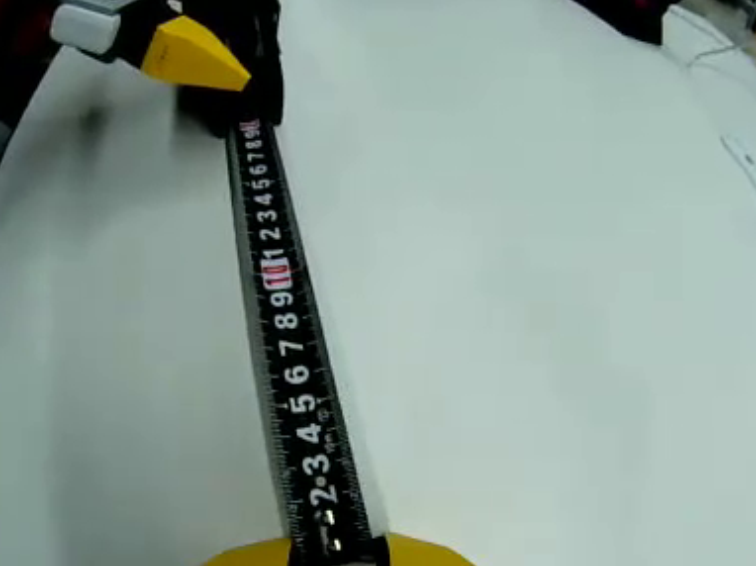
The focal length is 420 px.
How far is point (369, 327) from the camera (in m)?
0.16
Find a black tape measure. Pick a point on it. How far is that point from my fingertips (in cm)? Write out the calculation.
Where the fingertips would meet: at (351, 522), depth ≈ 12.5 cm
Black tape measure: at (309, 450), depth ≈ 11.8 cm
Ahead = object depth - fingertip depth = 11.8 - 12.5 = -0.7 cm
Right of the fingertips ≈ -1.2 cm
Down from the fingertips ≈ -2.7 cm
Straight-line distance = √(ahead² + right² + down²) = √((-0.7)² + (-1.2)² + (-2.7)²) = 3.0 cm
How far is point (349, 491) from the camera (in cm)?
11.3
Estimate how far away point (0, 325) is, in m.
0.17
